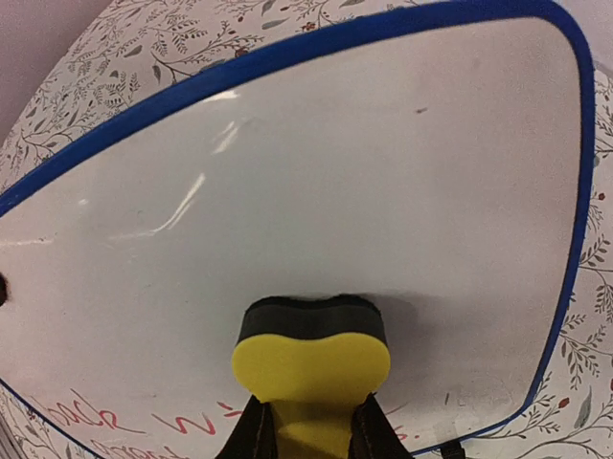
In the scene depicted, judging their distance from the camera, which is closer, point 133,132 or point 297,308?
point 133,132

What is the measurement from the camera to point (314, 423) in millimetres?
77

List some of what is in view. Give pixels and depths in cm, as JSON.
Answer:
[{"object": "eraser", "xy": [311, 360], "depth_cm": 7.1}]

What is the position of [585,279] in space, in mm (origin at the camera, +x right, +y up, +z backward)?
(205, -38, -179)

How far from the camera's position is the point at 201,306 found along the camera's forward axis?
0.285ft

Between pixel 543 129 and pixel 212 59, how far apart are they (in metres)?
0.322

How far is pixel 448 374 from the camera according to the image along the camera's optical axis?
11.0cm

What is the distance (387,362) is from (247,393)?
0.064m

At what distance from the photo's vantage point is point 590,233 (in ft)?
0.610

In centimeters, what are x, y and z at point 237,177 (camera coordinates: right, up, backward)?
(-1.5, 1.1, -6.9)

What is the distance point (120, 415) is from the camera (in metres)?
0.125

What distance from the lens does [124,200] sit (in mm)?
70

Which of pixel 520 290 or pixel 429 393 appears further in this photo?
pixel 429 393

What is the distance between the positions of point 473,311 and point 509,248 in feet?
0.080

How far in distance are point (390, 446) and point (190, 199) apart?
0.074 metres

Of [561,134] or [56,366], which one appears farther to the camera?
[56,366]

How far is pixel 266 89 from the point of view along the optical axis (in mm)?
60

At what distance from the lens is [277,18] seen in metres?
0.302
